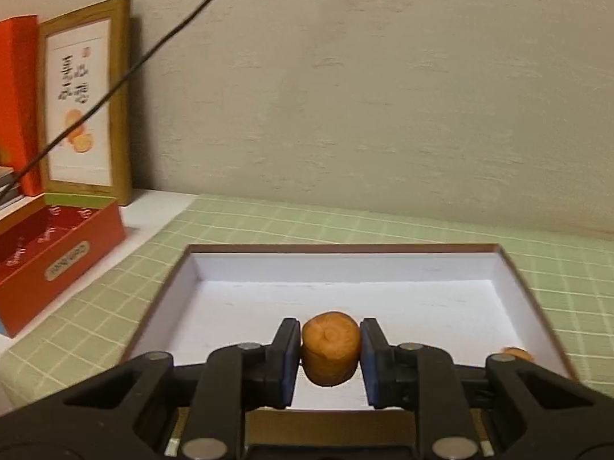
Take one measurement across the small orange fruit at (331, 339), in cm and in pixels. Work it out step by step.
Real size: about 2.6 cm
Opposite edges: (331, 311), (331, 386)
Size in pixels = 386 - 311 = 75 px
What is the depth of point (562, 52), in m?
0.455
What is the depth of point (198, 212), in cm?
60.5
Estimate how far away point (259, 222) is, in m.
0.568
